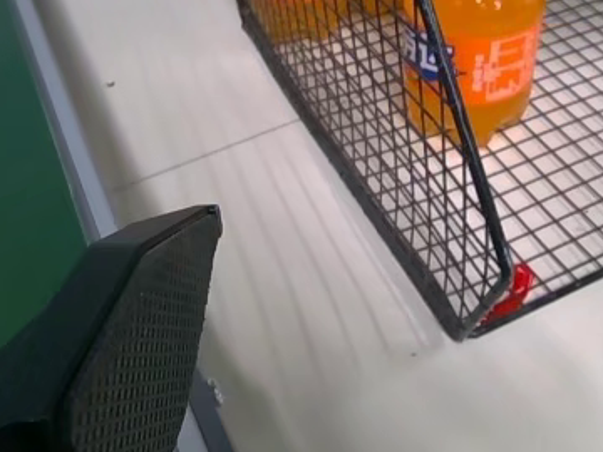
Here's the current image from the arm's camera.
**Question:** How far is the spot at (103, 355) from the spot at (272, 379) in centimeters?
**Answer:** 18.0

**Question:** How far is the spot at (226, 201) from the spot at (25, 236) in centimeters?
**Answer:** 11.1

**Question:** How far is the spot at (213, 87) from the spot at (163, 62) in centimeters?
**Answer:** 4.2

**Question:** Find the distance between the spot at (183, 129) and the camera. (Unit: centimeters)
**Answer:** 34.3

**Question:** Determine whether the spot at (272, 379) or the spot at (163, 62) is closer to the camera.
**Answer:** spot at (272, 379)

